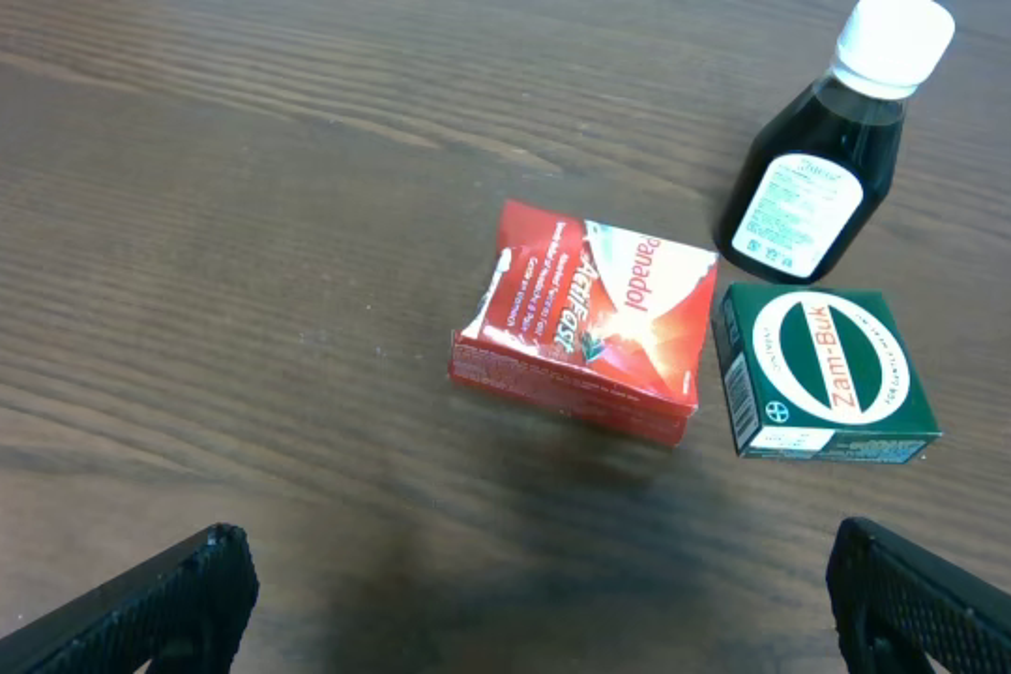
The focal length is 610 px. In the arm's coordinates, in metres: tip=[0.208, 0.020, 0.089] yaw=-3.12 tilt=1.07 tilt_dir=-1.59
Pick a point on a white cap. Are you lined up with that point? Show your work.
White cap: at (899, 30)
Where the gripper would land, going straight down: (491, 652)
Offset right in the image ≈ 0.115 m
Offset up in the image ≈ 0.159 m
Image right, in the arm's axes = (cos(yaw), sin(yaw)) = (cos(-3.12), sin(-3.12)) = (-1.000, -0.022)
Image up, in the arm's axes = (-sin(yaw), cos(yaw)) = (0.022, -1.000)
Move = offset right · image right + offset up · image up = 0.115 · (-1.000, -0.022) + 0.159 · (0.022, -1.000) = (-0.112, -0.162) m
New position = tip + move = (0.208, 0.020) + (-0.112, -0.162) = (0.096, -0.142) m
Distance to move = √((-0.112)² + (-0.162)²) = 0.197 m
Lined up (within 0.02 m)? 0.197 ≥ 0.02, so no
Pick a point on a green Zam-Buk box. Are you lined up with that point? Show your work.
Green Zam-Buk box: at (824, 386)
Where the gripper would land, going straight down: (491, 652)
Offset right in the image ≈ 0.112 m
Offset up in the image ≈ 0.082 m
Image right, in the arm's axes = (cos(yaw), sin(yaw)) = (cos(-3.12), sin(-3.12)) = (-1.000, -0.022)
Image up, in the arm's axes = (-sin(yaw), cos(yaw)) = (0.022, -1.000)
Move = offset right · image right + offset up · image up = 0.112 · (-1.000, -0.022) + 0.082 · (0.022, -1.000) = (-0.110, -0.084) m
New position = tip + move = (0.208, 0.020) + (-0.110, -0.084) = (0.098, -0.064) m
Distance to move = √((-0.110)² + (-0.084)²) = 0.138 m
Lined up (within 0.02 m)? 0.138 ≥ 0.02, so no
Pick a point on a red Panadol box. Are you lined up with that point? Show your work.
Red Panadol box: at (583, 337)
Where the gripper would land, going straight down: (491, 652)
Offset right in the image ≈ 0.026 m
Offset up in the image ≈ 0.092 m
Image right, in the arm's axes = (cos(yaw), sin(yaw)) = (cos(-3.12), sin(-3.12)) = (-1.000, -0.022)
Image up, in the arm's axes = (-sin(yaw), cos(yaw)) = (0.022, -1.000)
Move = offset right · image right + offset up · image up = 0.026 · (-1.000, -0.022) + 0.092 · (0.022, -1.000) = (-0.024, -0.093) m
New position = tip + move = (0.208, 0.020) + (-0.024, -0.093) = (0.184, -0.073) m
Distance to move = √((-0.024)² + (-0.093)²) = 0.096 m
Lined up (within 0.02 m)? 0.096 ≥ 0.02, so no
